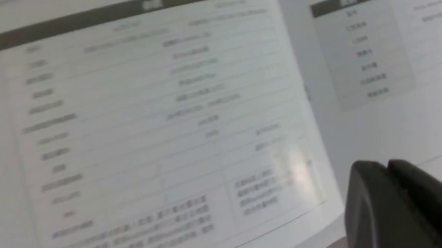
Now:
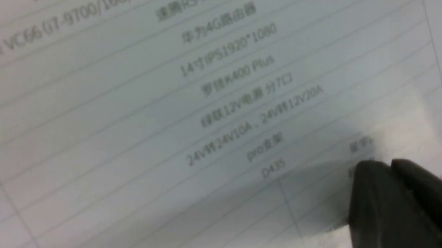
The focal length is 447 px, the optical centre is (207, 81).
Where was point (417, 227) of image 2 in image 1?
on the gripper
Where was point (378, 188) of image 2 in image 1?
on the gripper
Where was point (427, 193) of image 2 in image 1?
on the gripper
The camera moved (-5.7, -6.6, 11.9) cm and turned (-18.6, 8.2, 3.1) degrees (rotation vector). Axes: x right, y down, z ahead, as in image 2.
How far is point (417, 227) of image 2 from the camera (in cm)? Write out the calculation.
Same point in image 1: it moves with the camera, so can't triangulate
Depth by eye ≈ 7.9 cm
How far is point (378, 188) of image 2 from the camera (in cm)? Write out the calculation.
Same point in image 1: it moves with the camera, so can't triangulate
Depth by eye ≈ 9.5 cm
